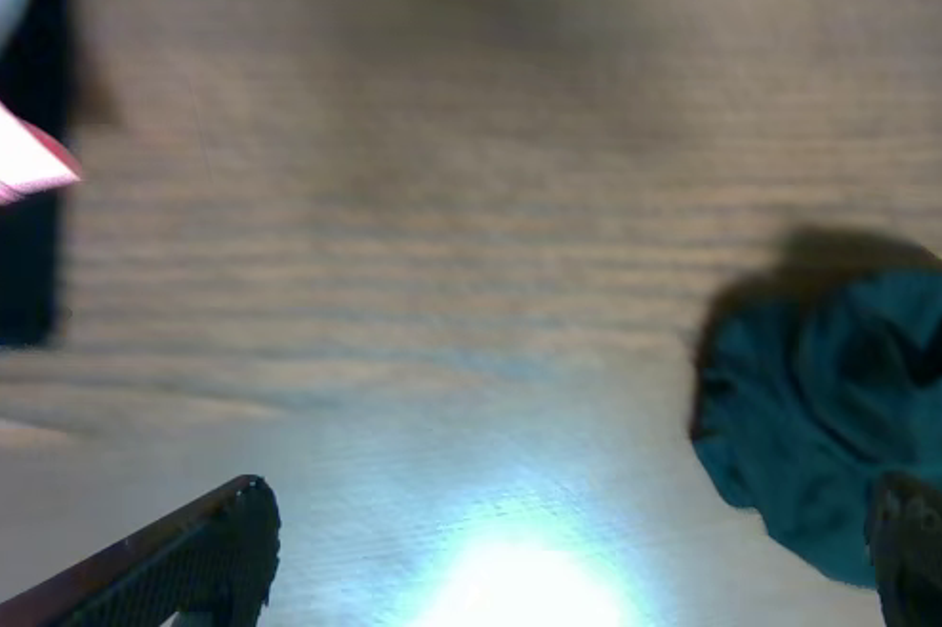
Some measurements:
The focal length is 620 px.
Compared with the jaws, the black garment located at x=2, y=242 is off to the left.
Measured sideways from the fingers, the position of the dark fabric located at x=921, y=380 is 5.6 in to the right.
